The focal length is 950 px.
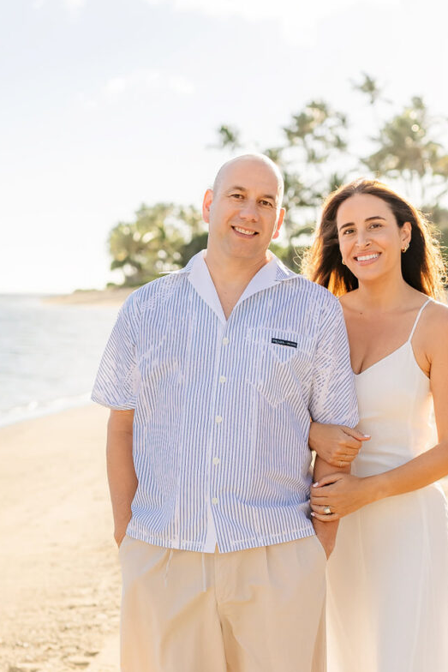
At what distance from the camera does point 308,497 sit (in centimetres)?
274

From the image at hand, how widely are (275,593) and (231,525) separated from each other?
23 cm

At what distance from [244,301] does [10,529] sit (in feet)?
19.7

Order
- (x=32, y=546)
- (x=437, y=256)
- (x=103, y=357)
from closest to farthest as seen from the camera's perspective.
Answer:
(x=103, y=357) → (x=437, y=256) → (x=32, y=546)

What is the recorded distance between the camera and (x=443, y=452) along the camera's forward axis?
2.67 m

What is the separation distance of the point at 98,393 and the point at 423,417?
97 cm

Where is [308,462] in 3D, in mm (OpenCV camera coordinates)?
(249, 374, 2792)

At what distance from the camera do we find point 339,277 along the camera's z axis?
3214 mm

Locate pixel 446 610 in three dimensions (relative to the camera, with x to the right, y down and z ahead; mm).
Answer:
(628, 776, 2671)

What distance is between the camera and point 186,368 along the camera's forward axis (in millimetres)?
2703

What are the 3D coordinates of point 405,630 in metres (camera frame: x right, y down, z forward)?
(0.51, 0.83, 2.66)

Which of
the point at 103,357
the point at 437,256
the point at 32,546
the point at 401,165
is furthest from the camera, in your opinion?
the point at 401,165

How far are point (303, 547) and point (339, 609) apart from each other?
36 centimetres

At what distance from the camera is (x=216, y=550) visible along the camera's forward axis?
102 inches

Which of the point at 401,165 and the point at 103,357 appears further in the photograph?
the point at 401,165

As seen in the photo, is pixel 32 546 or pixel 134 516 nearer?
pixel 134 516

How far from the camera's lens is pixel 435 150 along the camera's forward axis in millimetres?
47647

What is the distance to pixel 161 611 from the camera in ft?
8.75

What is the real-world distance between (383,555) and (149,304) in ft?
3.26

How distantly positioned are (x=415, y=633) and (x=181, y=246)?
235 ft

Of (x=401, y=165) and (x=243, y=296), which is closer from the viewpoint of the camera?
(x=243, y=296)

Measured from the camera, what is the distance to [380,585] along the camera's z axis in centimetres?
273

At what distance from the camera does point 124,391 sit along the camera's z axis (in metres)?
2.84
